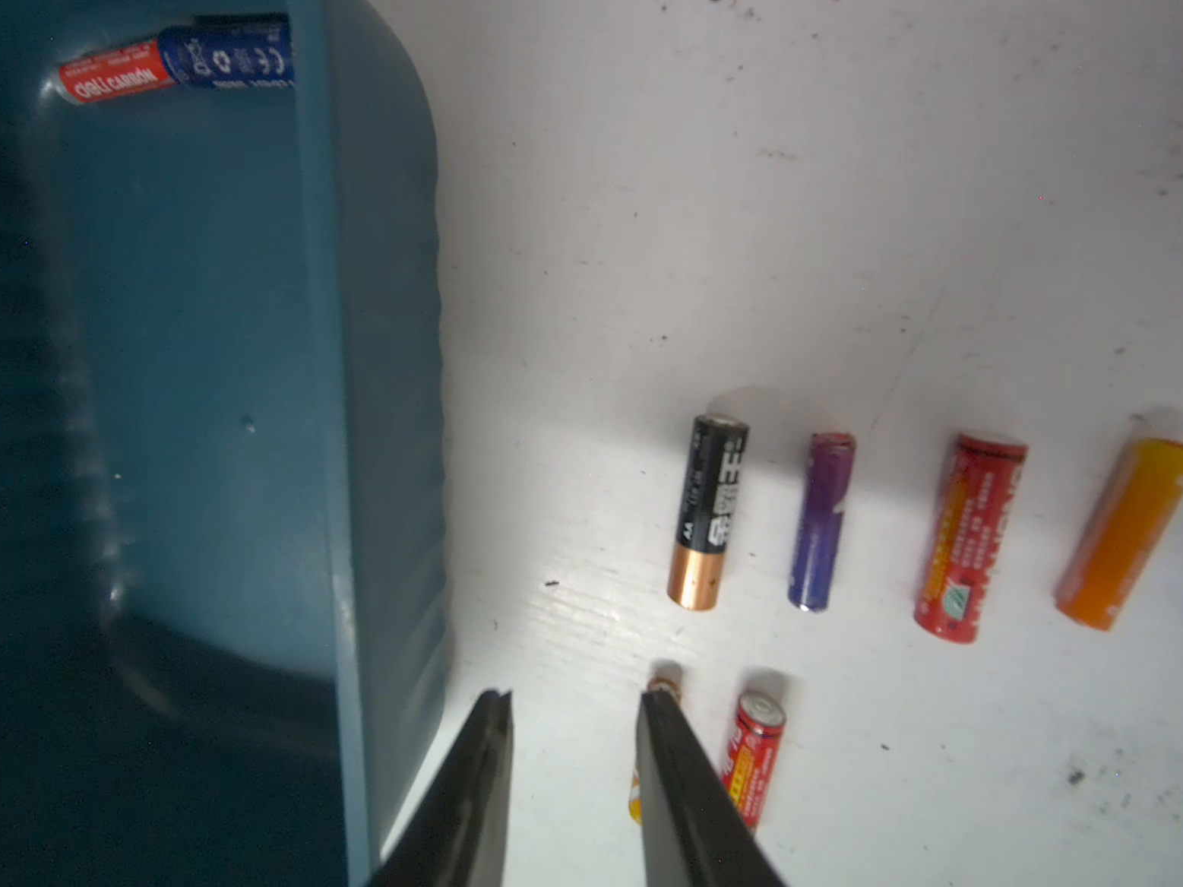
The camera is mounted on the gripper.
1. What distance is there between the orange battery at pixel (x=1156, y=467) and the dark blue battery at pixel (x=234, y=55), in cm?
24 cm
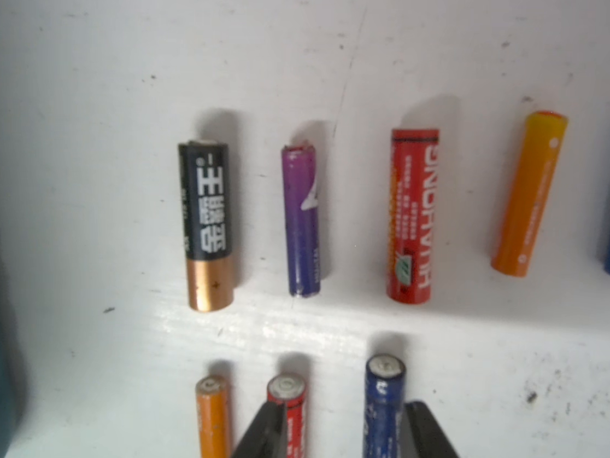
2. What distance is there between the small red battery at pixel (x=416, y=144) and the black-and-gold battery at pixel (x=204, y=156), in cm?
6 cm
